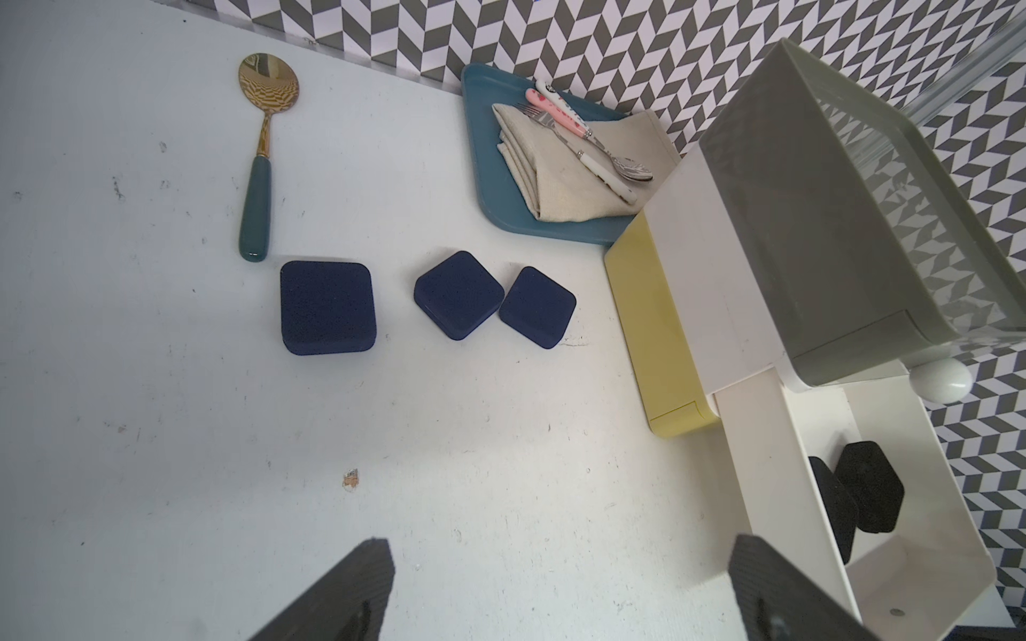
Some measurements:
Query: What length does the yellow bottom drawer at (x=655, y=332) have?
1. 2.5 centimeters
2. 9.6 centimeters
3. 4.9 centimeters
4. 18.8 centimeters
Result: 4
